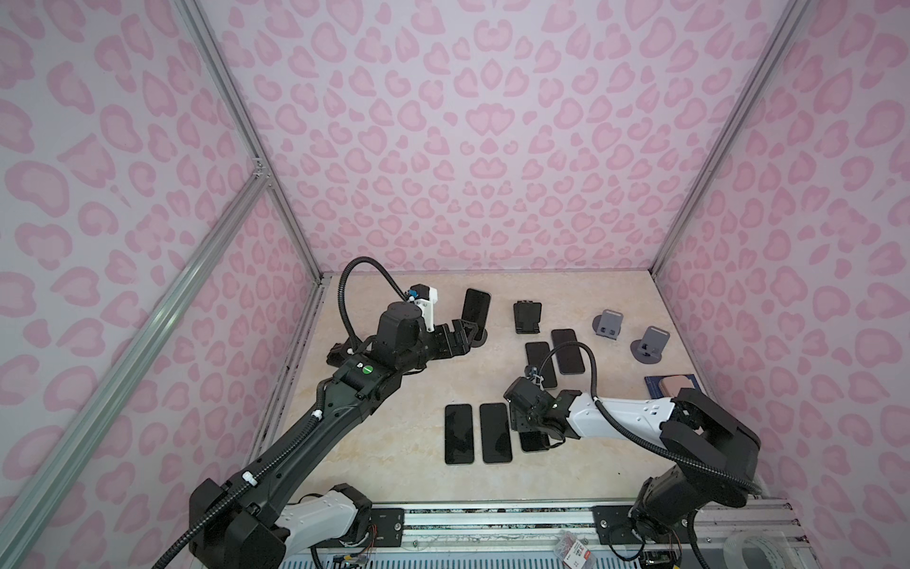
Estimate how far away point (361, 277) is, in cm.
121.9
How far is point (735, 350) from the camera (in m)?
0.935
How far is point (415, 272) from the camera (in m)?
1.254
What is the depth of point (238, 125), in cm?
84.1
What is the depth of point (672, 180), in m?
1.013
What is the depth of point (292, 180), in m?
0.988
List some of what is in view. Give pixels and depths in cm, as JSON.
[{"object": "silver front left phone", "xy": [560, 335], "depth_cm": 105.4}, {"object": "round stand", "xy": [650, 349], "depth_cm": 97.8}, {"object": "aluminium base rail", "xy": [723, 518], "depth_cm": 76.3}, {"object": "black folding stand", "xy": [528, 307], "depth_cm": 102.8}]
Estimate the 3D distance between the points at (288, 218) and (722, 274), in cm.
124.3
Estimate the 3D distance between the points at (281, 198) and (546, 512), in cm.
105.0
